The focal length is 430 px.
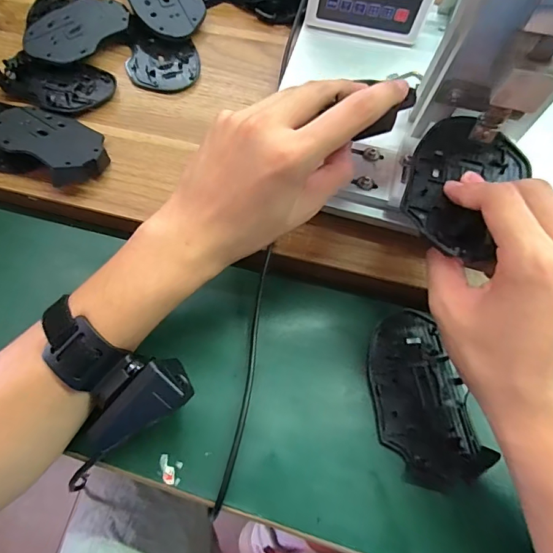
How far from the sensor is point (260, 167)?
0.761 ft

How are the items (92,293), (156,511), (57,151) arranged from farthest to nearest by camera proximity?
1. (156,511)
2. (57,151)
3. (92,293)

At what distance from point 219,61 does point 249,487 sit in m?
0.39

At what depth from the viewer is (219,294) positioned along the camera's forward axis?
35.7 centimetres

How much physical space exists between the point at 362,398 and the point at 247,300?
11.3 cm

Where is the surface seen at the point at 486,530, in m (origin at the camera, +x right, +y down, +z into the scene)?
(0.125, 0.156, 0.306)

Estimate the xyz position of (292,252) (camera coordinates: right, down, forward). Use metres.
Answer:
(0.010, -0.020, 0.356)

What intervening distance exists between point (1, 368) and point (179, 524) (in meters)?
0.27

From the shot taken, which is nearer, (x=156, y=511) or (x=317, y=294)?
(x=317, y=294)

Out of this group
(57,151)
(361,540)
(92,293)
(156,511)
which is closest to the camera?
(92,293)

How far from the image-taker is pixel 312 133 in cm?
22.8

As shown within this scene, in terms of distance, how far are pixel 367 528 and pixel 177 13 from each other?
48.9cm

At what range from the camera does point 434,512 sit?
0.31 metres

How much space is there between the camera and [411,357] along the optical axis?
13.84 inches

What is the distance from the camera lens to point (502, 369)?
0.842ft

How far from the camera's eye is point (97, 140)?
0.36 m

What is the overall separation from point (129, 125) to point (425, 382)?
0.33m

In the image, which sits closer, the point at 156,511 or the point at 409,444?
the point at 409,444

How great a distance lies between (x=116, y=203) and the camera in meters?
0.35

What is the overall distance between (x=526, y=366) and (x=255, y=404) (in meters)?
0.17

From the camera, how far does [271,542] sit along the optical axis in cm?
82.7

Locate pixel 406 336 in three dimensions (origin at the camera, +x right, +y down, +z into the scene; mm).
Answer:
(94, 44, 356)

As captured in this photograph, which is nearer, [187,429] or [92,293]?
[92,293]
